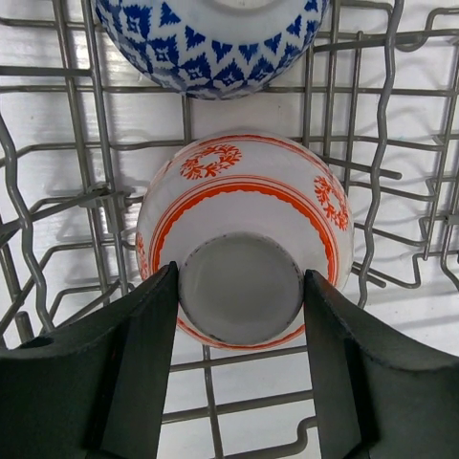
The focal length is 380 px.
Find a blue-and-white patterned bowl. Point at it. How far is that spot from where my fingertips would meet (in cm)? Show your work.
Where the fingertips would meet: at (243, 276), depth ≈ 14.9 cm
Blue-and-white patterned bowl: at (209, 50), depth ≈ 15.2 cm
Forward = object depth − fingertip depth = 15.2 − 14.9 = 0.3 cm
Right of the fingertips ≈ -1.4 cm
Down from the fingertips ≈ -9.2 cm
Total distance = √(forward² + right² + down²) = √(0.3² + (-1.4)² + (-9.2)²) = 9.3 cm
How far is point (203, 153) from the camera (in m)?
0.152
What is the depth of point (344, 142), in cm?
23.9
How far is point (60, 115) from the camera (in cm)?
19.6
